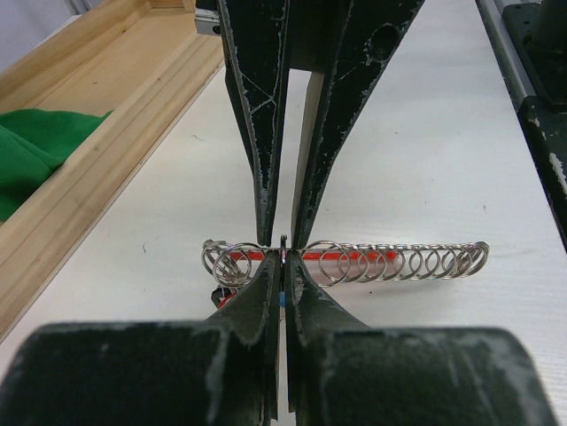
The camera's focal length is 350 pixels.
### If I'm looking through this camera, how far away is pixel (191, 167)? Report lengths in millimetres. Digits only.
331

### how much deeper in the frame is pixel (25, 312) than pixel (106, 366)
Report lengths in millimetres. Digits only.
225

### How far does pixel (344, 228) lie from the point of view of this shot? Report lengths in millimetres. Digits only.
261

### Estimate the camera's range to pixel (186, 74). Report lengths in millimetres. Digits only.
382

### What's the depth to pixel (259, 82)? Report lengths in millimetres. Digits only.
99

### I'd like the distance from the camera to pixel (229, 317). Report lengths in millimetres. Digits only.
78

